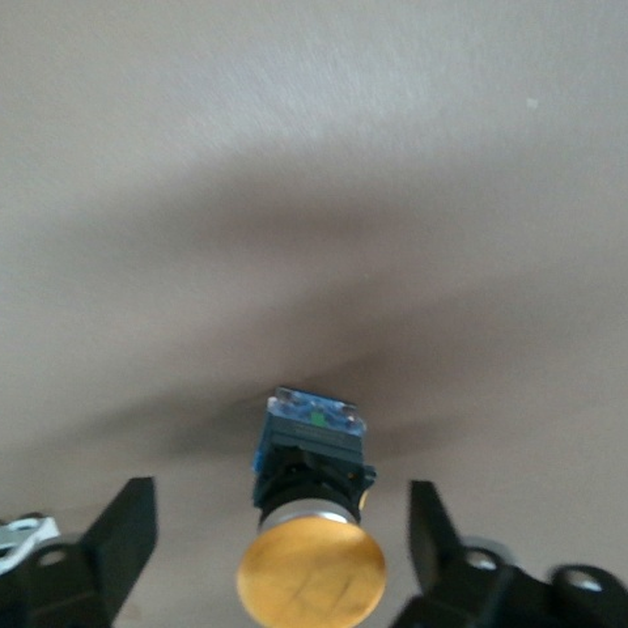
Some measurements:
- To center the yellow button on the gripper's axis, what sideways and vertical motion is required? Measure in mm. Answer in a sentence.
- To face the yellow button head-on, the hand should translate 8 millimetres right and 1 millimetre down.
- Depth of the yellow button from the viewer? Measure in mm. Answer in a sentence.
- The camera is separated from the yellow button by 127 millimetres.
